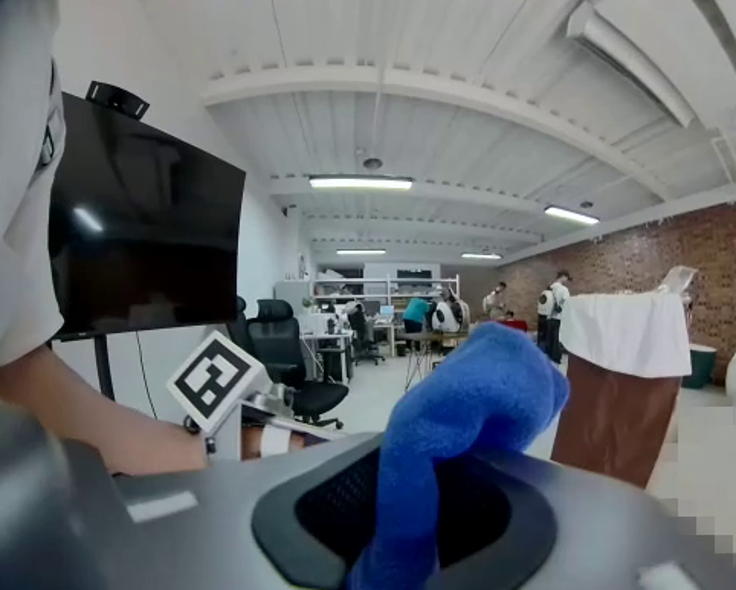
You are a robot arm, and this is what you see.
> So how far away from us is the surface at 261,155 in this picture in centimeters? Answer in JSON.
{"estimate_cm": 261}
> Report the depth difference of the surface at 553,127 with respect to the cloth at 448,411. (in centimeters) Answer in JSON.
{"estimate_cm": 145}
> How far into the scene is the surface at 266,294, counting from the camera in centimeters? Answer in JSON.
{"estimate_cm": 317}
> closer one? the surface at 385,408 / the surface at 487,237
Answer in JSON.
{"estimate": "surface at 385,408"}
